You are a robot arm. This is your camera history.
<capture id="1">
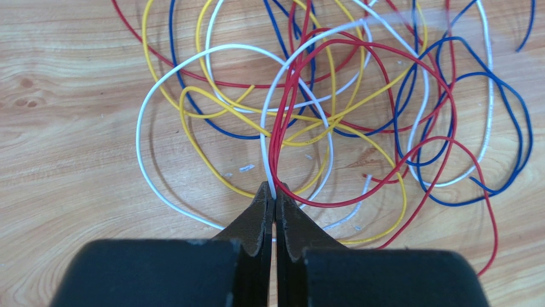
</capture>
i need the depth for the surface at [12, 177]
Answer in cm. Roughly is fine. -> approximately 15 centimetres
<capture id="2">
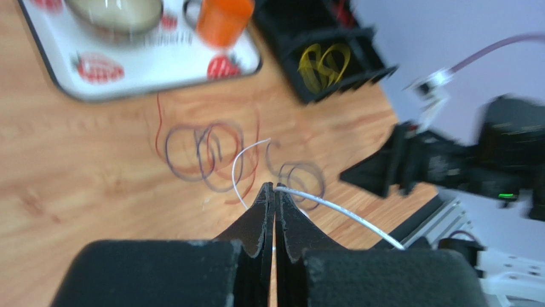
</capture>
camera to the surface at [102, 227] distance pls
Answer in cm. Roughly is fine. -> approximately 35 centimetres
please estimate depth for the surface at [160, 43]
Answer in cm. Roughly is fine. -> approximately 48 centimetres
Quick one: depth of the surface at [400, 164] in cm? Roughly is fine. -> approximately 35 centimetres
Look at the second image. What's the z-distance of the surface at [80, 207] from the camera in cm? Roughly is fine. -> approximately 35 centimetres
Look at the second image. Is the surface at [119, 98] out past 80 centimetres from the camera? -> nope
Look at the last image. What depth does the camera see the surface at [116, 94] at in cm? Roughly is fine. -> approximately 41 centimetres
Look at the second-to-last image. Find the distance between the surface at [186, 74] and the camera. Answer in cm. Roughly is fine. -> approximately 16 centimetres
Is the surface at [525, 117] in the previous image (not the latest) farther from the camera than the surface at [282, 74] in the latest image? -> nope
